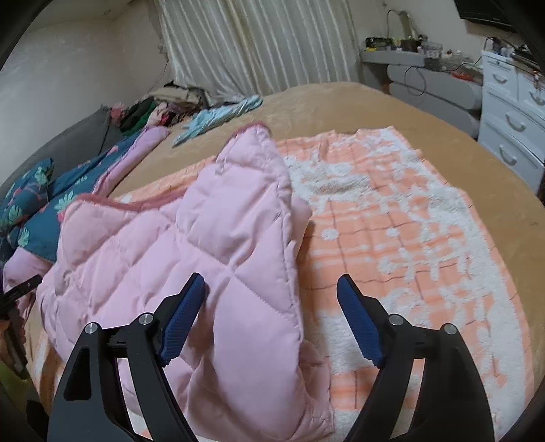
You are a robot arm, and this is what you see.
Prompt: what depth is the surface at [320, 298] at
I need it in inches.
Response: 8.0 inches

Prompt: Depth order question: does the surface at [358, 346] come after the surface at [219, 293] going away from the camera? Reply YES or NO.
Response: YES

Prompt: What is the depth value of the surface at [281, 82]? I need it in inches.
Response: 81.3 inches

Prompt: So how far away from us is the surface at [325, 102] in this picture? I need it in inches.
Response: 30.3 inches

Prompt: The surface at [367, 68] and the surface at [408, 221]: distance? I need it in inches.
Response: 104.0 inches

